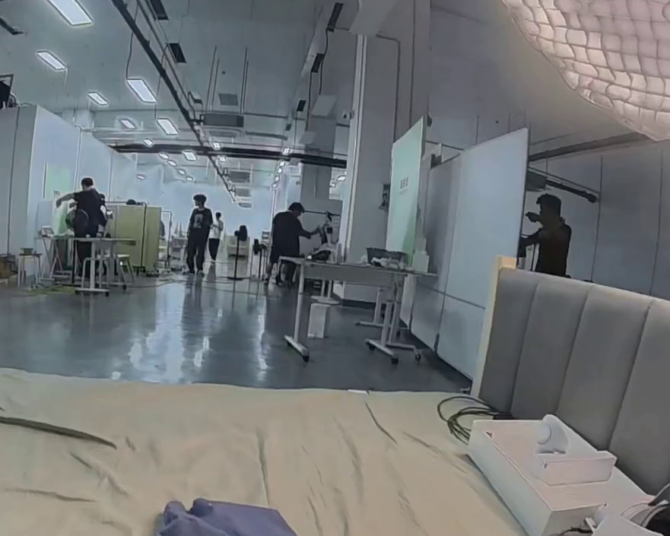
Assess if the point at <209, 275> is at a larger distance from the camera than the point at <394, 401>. yes
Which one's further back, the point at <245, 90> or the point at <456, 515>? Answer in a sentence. The point at <245, 90> is the farther one.
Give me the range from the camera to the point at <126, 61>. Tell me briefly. Around 6.56 meters.
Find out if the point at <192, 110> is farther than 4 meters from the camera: yes
